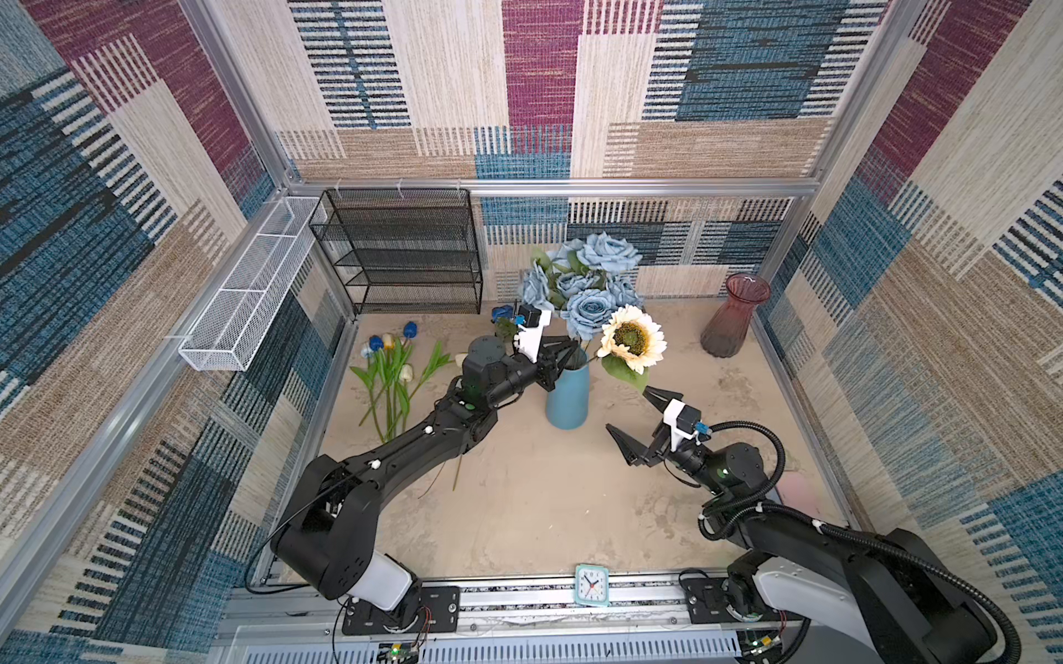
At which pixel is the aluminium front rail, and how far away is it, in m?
(595, 616), 0.742 m
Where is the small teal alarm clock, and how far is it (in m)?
(591, 582), 0.758 m
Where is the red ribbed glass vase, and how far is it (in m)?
(724, 333), 1.050 m
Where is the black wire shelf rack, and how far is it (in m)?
(391, 250), 1.122 m
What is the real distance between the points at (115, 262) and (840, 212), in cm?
130.0
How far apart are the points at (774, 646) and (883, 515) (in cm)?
34.3
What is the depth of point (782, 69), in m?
0.82
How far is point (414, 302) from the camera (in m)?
1.25
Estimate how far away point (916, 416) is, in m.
0.74
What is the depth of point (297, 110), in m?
0.84
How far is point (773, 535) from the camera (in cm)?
58.0
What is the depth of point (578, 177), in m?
0.98
